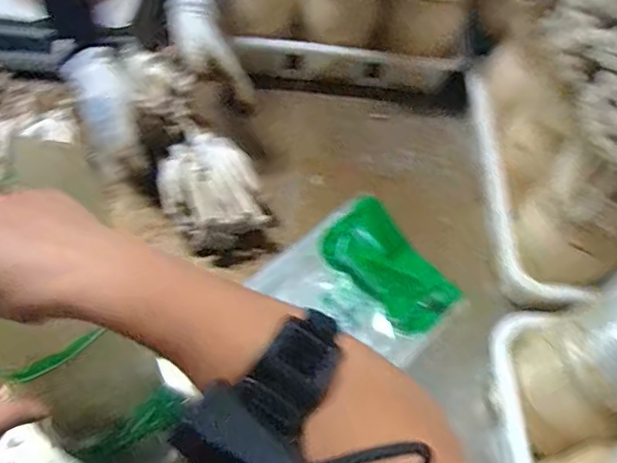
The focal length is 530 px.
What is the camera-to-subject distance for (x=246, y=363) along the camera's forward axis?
0.264 meters

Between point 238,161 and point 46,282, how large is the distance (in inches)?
21.44

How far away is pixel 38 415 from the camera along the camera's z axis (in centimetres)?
42.6

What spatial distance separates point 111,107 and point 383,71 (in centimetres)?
48.4

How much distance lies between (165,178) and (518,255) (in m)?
0.495

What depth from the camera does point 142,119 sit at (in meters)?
0.771

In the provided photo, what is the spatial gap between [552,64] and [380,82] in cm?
39.2

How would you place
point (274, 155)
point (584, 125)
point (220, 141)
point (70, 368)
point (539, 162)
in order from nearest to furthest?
point (70, 368) < point (584, 125) < point (539, 162) < point (220, 141) < point (274, 155)

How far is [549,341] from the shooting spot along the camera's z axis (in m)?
0.573

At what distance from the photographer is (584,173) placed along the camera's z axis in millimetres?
566

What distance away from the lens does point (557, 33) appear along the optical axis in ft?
2.024

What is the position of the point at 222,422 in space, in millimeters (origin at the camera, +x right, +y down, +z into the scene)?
(-41, 91, 253)

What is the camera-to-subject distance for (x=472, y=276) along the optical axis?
74.2 cm

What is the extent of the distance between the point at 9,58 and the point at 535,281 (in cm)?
88.6

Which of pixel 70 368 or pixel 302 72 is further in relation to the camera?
pixel 302 72

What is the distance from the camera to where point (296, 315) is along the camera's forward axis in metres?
0.283

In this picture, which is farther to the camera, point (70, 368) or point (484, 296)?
point (484, 296)

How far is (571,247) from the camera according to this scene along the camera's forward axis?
684mm

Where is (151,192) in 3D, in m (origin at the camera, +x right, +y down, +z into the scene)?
(-0.242, -0.060, 0.812)

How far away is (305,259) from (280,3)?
42.2 centimetres

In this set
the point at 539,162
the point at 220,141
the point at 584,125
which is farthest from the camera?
the point at 220,141

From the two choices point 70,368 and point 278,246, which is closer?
point 70,368

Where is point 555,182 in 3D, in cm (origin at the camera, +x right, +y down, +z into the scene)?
(29.2, -5.9, 64.3)
